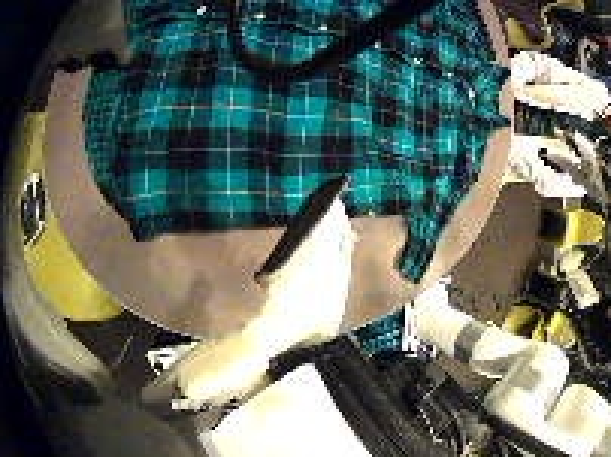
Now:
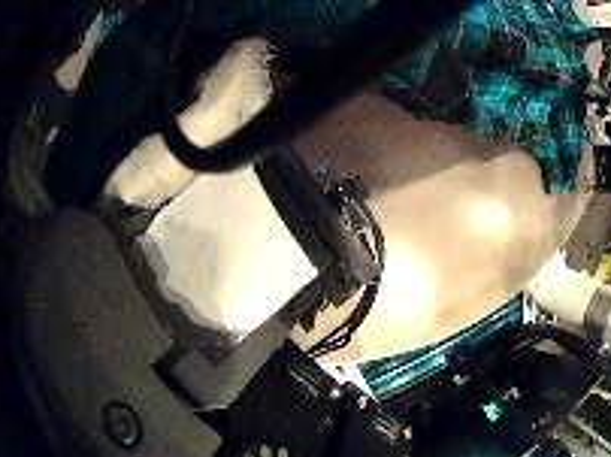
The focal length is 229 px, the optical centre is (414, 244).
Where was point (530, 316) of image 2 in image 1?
[411, 345]
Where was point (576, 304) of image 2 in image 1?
[447, 335]
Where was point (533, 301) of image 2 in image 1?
[414, 331]
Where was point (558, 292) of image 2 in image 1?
[433, 324]
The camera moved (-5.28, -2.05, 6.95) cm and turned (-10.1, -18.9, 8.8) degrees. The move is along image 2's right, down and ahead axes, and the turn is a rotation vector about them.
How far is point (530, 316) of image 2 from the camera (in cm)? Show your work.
Same point in image 1: (411, 345)
Lens distortion: too large to triangulate
Estimated depth ≈ 43.9 cm
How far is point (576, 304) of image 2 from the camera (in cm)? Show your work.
Same point in image 1: (447, 335)
Lens distortion: too large to triangulate
Estimated depth ≈ 33.5 cm
